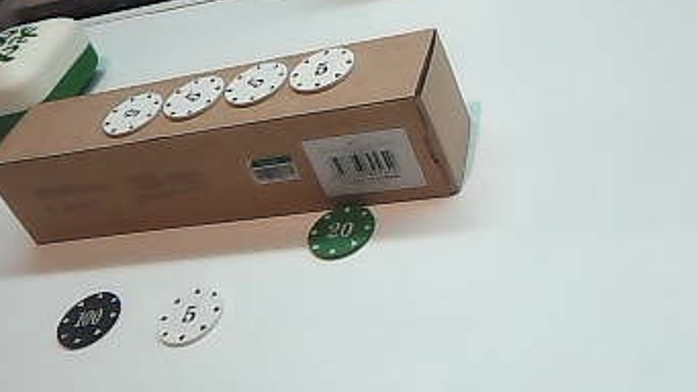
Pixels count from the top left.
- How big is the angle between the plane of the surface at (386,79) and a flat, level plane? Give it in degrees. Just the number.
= 0
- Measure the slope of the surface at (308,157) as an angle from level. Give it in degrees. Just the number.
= 88
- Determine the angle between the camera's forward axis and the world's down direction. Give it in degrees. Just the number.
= 53
